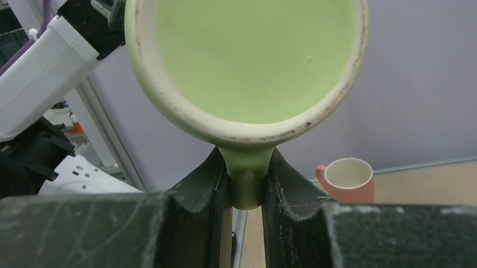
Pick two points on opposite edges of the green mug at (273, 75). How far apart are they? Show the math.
Real span ~ 5.9 cm
Edge pixels: (136, 75), (356, 75)
Span in the image = 356 - 136 = 220 px
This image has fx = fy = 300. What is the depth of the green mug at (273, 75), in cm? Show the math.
Distance = focal length * real span / span in the image = 300 * 5.9 / 220 = 8.0 cm
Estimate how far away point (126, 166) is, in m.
0.748
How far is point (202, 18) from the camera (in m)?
0.078
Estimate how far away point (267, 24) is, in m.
0.079
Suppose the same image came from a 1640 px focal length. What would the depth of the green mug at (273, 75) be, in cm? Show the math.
Distance = focal length * real span / span in the image = 1640 * 5.9 / 220 = 44.0 cm
